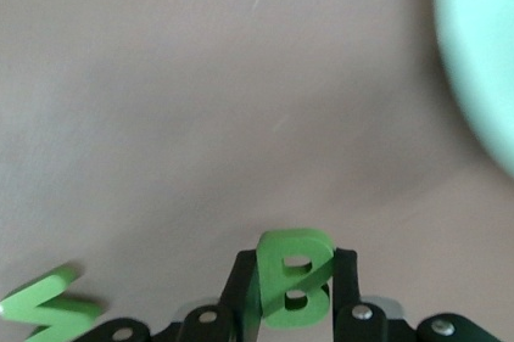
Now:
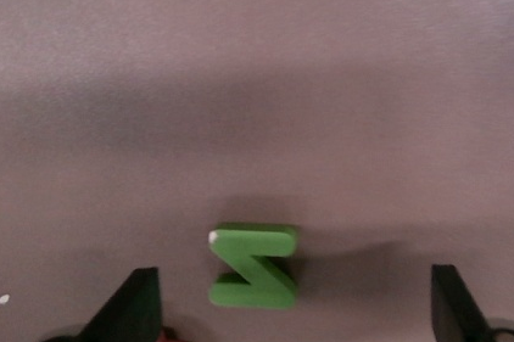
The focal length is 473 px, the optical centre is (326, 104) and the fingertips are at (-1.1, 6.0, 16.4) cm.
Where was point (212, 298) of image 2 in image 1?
out of view
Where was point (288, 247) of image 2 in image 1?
[59, 285]
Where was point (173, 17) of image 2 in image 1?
out of view
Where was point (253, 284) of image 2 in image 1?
[54, 325]
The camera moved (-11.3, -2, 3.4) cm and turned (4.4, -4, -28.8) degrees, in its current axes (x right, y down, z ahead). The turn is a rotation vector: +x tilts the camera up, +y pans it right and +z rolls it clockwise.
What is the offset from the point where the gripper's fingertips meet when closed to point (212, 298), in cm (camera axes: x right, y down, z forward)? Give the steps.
Match in image 1: out of view, so can't triangulate
Depth ~ 17.4 cm
Right of the camera = (x - centre x) * depth / focal length = (212 - 326) * 17.4 / 473 = -4.2 cm
Down from the camera = (y - centre y) * depth / focal length = (298 - 104) * 17.4 / 473 = 7.1 cm
From the fingertips = (right, down, depth) - fingertips = (-4.2, 7.1, 17.4) - (-1.1, 6.0, 16.4) = (-3.1, 1.1, 1.0) cm
If I closed now, would that point be between the fingertips? maybe
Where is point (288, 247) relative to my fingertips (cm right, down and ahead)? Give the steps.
Match in image 1: (59, 285)
Lens distortion: small
Without the rotation = (59, 285) rotated by (-4.4, 4, 28.8) degrees = (34, 176)
Shift in x = 34 - 288 = -254 px
Pixels from centre = 34 - 326 = -292 px
Depth = (focal length * move right - pixels from centre * move ahead) / shift = (473 * (-11.3) - (-292) * 3.4) / (-254) = (-5344.9 - (-992.8)) / (-254) = -4352.1 / (-254) = 17.1 cm
Right of the camera = (x - centre x) * depth / focal length = (288 - 326) * 17.1 / 473 = -1.4 cm
Down from the camera = (y - centre y) * depth / focal length = (247 - 104) * 17.1 / 473 = 5.2 cm
From the fingertips = (right, down, depth) - fingertips = (-1.4, 5.2, 17.1) - (-1.1, 6.0, 16.4) = (-0.3, -0.8, 0.7) cm
If I closed now, would that point be between the fingertips? maybe
